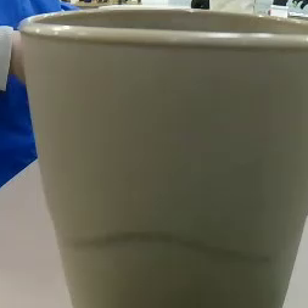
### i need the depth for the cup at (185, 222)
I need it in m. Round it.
around 0.09m

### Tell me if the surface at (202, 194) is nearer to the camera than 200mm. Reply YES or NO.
YES

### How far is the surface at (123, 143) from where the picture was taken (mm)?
around 86mm

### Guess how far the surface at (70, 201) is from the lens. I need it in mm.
around 102mm

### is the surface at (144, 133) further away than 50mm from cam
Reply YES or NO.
YES

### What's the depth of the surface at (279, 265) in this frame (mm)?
around 111mm

